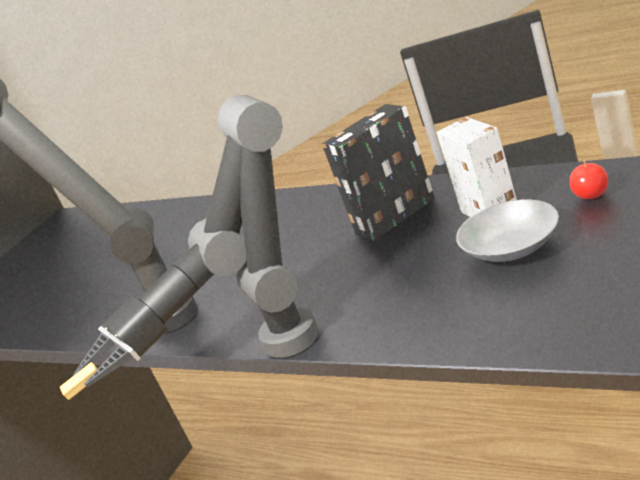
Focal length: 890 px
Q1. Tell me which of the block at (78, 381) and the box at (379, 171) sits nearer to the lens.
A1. the block

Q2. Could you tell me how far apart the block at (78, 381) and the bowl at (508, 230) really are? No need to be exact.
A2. about 0.7 m

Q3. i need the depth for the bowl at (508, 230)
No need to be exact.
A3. about 1.5 m

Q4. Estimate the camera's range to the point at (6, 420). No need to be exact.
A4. about 2.2 m

